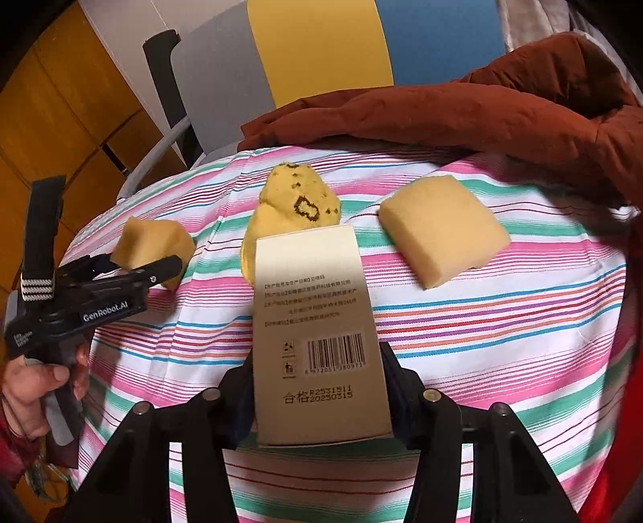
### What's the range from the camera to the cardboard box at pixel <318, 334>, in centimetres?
Roughly 9.3 centimetres.

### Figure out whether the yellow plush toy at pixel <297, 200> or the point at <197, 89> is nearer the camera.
Closer: the yellow plush toy at pixel <297, 200>

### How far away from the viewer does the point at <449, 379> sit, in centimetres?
Around 11.3 centimetres.

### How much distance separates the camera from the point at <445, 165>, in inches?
About 6.6 inches.

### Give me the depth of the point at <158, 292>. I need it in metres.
That's 0.205 metres.

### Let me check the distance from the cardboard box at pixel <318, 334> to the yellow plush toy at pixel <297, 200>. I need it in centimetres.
Around 7.1 centimetres, point to point.

